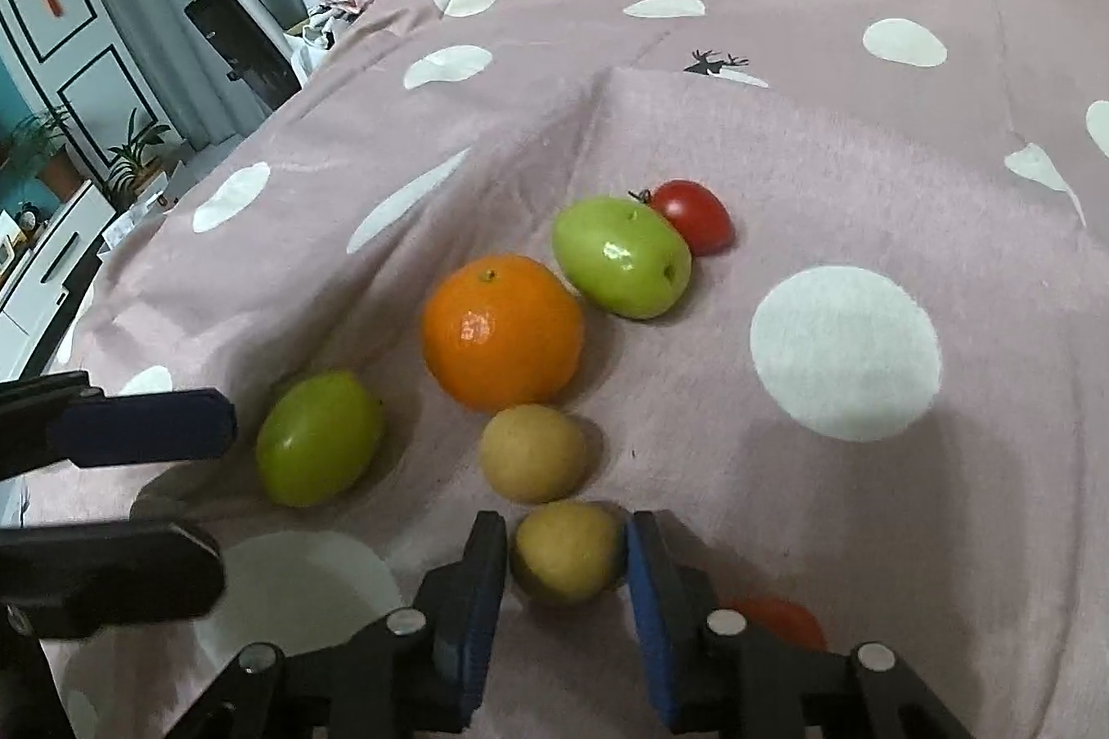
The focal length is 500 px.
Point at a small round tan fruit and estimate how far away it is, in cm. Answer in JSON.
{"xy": [566, 553], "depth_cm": 10.9}
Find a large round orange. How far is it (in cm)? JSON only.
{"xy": [500, 333], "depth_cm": 12.9}
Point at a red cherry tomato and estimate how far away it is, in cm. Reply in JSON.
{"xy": [696, 215], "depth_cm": 16.1}
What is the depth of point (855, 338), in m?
0.146
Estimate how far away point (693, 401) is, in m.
0.147
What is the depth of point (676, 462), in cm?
13.8
